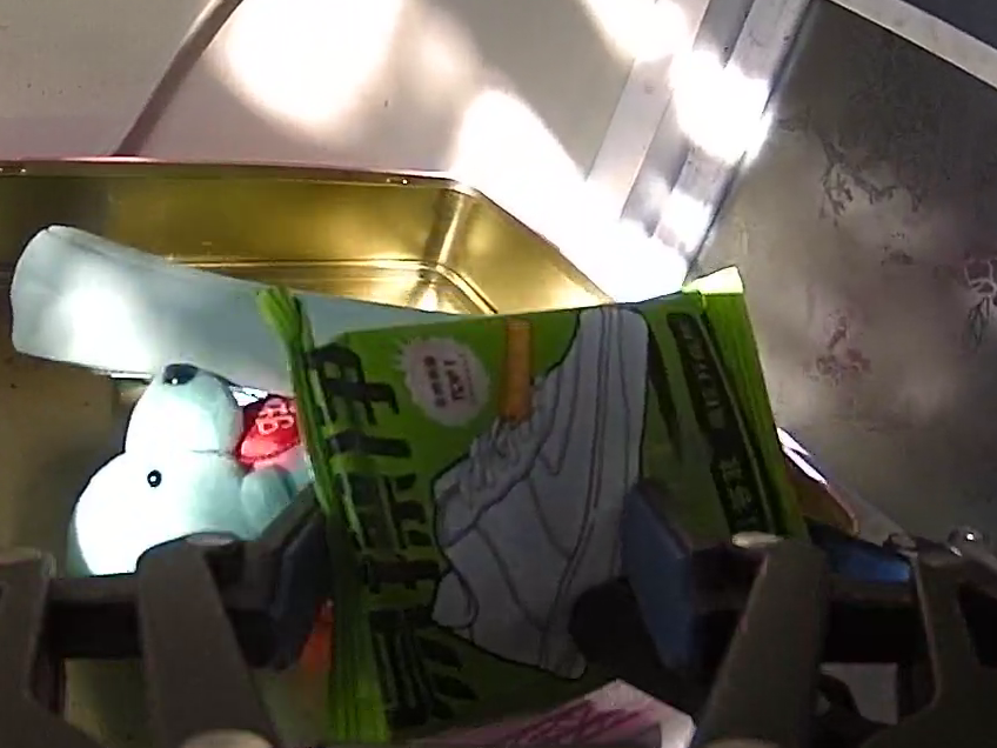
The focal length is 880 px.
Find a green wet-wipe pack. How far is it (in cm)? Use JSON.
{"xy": [480, 453], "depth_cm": 14.5}
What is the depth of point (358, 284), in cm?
48.1
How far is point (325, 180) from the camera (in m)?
0.45
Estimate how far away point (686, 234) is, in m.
0.67
